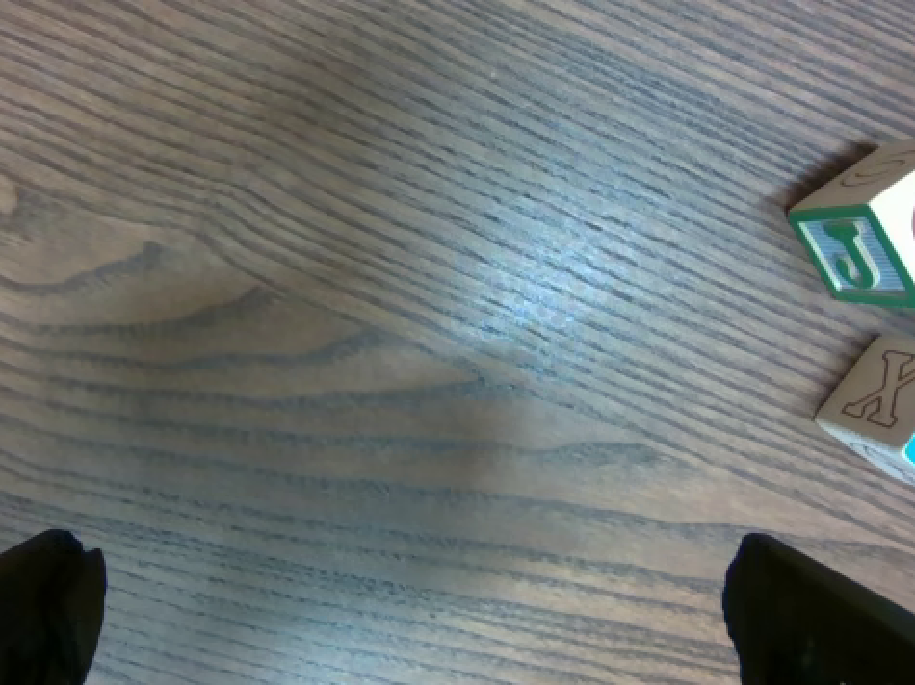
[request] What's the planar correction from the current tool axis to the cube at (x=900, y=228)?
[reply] 11.3 cm right, then 3.6 cm up
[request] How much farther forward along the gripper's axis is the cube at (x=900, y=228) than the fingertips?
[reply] About 6.4 cm
